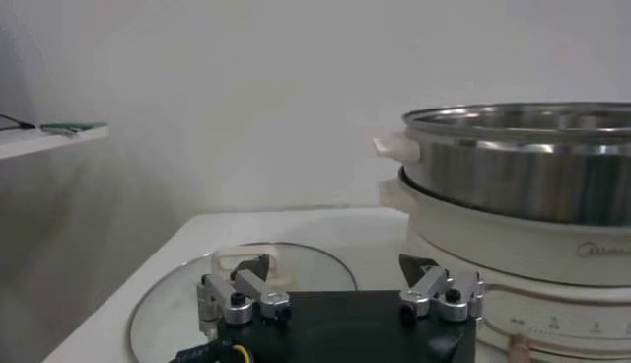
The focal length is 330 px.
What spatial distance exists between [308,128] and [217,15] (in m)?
0.276

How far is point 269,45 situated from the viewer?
0.632 meters

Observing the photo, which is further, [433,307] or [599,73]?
[599,73]

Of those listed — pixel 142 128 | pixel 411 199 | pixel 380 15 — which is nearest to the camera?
pixel 411 199

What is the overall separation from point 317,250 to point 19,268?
799 millimetres

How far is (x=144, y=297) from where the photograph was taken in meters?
0.443

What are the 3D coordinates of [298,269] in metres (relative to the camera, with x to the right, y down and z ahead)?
(-0.026, 0.125, 0.492)

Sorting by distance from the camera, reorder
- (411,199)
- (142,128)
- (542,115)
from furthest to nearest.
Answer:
(142,128)
(542,115)
(411,199)

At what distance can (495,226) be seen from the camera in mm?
282

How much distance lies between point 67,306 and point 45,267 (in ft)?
0.393

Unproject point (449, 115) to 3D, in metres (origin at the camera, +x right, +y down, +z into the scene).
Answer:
(0.193, -0.102, 0.469)

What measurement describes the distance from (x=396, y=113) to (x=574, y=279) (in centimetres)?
45.8

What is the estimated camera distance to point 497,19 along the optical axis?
600 mm

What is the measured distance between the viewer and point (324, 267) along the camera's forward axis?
0.488 m

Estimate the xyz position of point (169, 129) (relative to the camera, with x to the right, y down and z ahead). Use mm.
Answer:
(-313, -122, 692)

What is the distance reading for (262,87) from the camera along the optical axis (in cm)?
65.7

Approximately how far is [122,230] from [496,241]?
2.587ft

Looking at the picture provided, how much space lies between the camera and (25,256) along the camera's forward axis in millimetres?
797

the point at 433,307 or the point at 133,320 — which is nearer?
the point at 433,307

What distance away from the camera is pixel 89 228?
0.770m

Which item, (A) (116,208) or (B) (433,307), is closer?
(B) (433,307)

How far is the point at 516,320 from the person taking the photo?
11.42 inches

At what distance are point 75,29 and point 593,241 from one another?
86.4 cm
